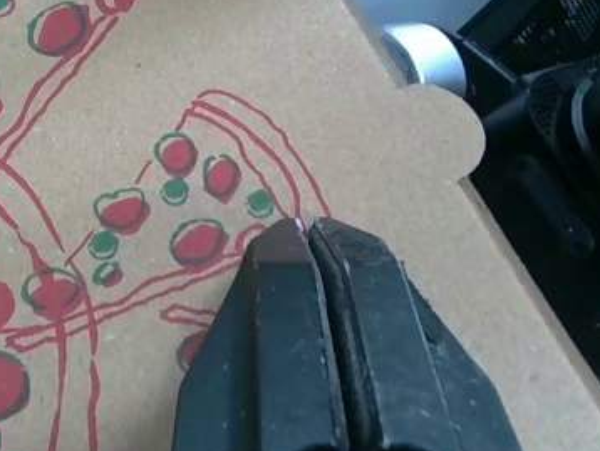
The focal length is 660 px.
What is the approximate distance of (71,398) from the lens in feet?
0.313

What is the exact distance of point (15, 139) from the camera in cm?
11.2

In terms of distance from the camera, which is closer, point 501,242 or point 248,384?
point 248,384

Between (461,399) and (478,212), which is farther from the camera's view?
(478,212)

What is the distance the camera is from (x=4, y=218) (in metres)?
0.106

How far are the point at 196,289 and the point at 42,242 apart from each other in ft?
0.086

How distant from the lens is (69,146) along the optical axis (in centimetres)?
11.2

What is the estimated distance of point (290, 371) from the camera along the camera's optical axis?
64 mm

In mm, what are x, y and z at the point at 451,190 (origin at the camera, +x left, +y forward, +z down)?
(-25, 111, -6)

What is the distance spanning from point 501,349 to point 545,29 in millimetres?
599

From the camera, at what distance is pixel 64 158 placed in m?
0.111

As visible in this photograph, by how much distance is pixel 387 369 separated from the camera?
0.216 ft

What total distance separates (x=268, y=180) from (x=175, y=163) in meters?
0.016

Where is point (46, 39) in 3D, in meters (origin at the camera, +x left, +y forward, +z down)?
(0.049, 0.122, -0.036)

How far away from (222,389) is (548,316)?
0.195ft

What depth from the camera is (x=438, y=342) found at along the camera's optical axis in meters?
0.070

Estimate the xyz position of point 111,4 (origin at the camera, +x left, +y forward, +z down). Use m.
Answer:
(0.037, 0.125, -0.044)

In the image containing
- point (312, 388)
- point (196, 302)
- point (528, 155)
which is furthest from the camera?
point (528, 155)

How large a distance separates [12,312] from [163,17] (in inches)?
2.43

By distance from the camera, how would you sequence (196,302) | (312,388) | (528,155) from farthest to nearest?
(528,155)
(196,302)
(312,388)

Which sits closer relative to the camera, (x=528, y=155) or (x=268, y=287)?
(x=268, y=287)

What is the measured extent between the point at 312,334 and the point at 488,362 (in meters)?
0.040

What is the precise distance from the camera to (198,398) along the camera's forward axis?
65mm
